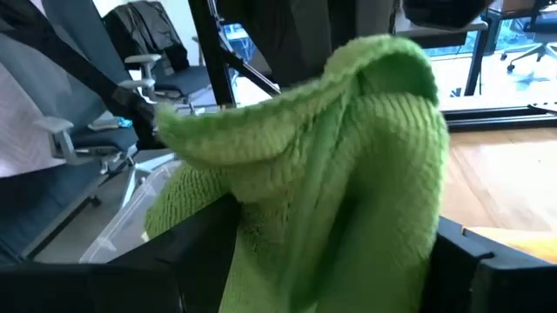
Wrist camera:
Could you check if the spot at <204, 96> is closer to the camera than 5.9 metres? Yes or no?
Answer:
yes
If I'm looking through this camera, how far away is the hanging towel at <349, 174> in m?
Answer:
It's about 0.076 metres away.
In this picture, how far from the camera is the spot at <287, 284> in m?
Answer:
It's about 0.088 metres away.
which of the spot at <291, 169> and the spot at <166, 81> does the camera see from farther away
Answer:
I think the spot at <166, 81>.
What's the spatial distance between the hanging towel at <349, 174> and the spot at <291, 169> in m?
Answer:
About 0.016 metres apart.
